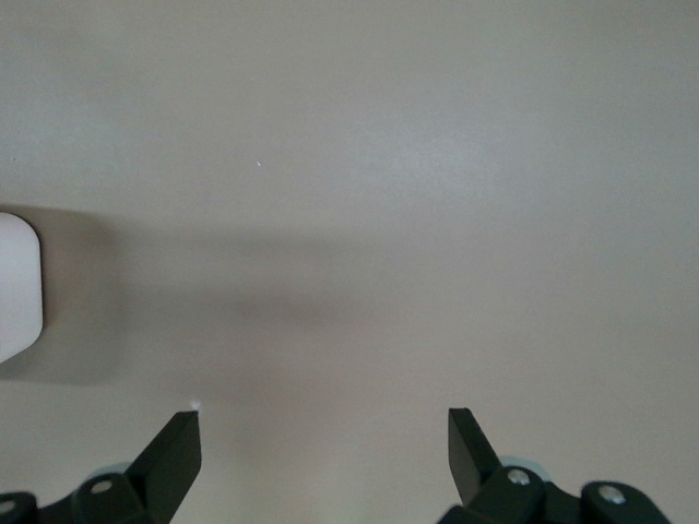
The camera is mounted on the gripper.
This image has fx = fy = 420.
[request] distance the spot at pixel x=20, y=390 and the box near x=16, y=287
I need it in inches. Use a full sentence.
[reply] A straight line from the spot at pixel x=20, y=390 to the box near x=16, y=287 would be 7.7 inches long.
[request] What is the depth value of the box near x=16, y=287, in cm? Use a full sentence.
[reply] The estimated depth of the box near x=16, y=287 from the camera is 53.3 centimeters.
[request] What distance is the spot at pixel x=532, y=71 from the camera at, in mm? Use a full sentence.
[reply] The z-distance from the camera to the spot at pixel x=532, y=71 is 536 millimeters.
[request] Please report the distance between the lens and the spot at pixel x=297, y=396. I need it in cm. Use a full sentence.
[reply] Looking through the camera, the spot at pixel x=297, y=396 is about 61.7 centimeters away.
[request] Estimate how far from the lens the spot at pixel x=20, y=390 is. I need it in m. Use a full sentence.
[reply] The distance from the camera to the spot at pixel x=20, y=390 is 0.626 meters.
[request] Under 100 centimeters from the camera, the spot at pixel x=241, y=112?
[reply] yep
